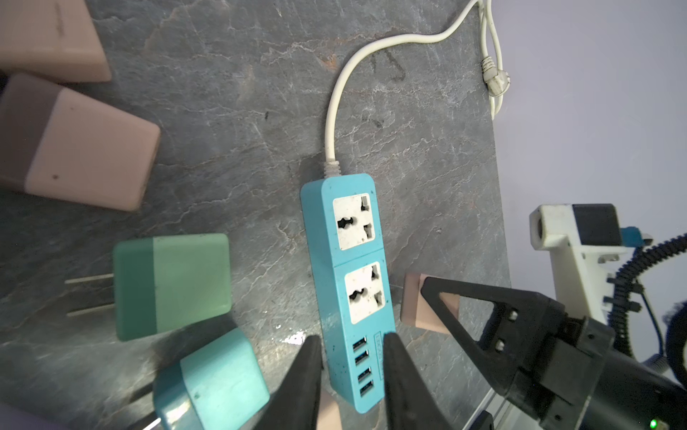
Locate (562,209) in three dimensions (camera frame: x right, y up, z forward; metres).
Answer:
(0.165, 0.001, 0.185)

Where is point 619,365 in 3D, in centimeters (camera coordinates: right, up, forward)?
(16.4, -8.7, 14.5)

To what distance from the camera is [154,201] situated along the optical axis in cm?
13.1

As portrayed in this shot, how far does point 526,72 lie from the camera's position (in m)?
0.39

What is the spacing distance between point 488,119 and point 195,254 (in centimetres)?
42.8

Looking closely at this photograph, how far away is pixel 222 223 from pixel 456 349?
300 mm

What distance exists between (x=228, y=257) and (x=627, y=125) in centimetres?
50.7

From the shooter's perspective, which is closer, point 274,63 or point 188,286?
point 188,286

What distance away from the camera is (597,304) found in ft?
0.52

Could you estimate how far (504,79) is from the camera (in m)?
0.37

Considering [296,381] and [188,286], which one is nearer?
[296,381]

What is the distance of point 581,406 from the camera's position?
0.13 metres

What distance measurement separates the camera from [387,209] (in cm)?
23.8

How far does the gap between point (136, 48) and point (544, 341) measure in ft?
0.93

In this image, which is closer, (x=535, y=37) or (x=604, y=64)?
(x=604, y=64)

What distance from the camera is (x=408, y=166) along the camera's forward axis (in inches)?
10.16

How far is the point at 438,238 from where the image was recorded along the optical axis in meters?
0.29
